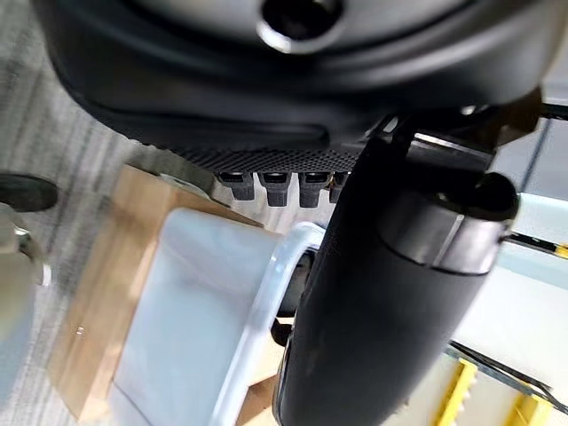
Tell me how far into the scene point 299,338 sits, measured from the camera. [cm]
8.8 cm
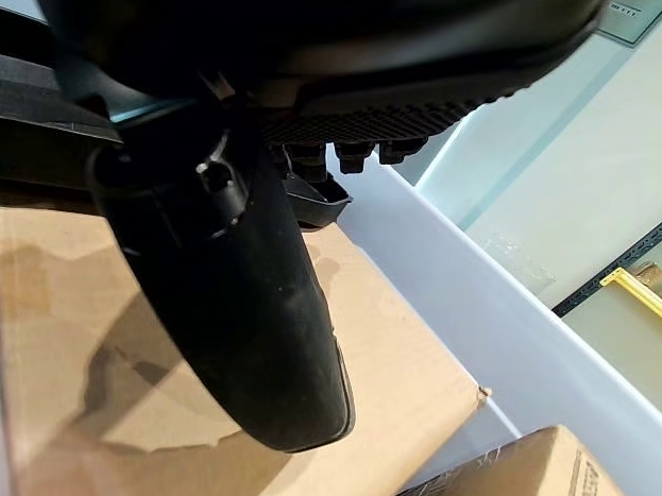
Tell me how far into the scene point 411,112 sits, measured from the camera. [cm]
6.7 cm
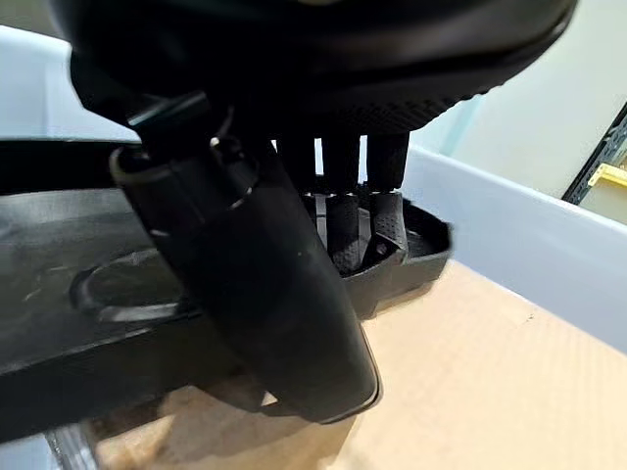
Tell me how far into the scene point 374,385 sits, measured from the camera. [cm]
9.5 cm
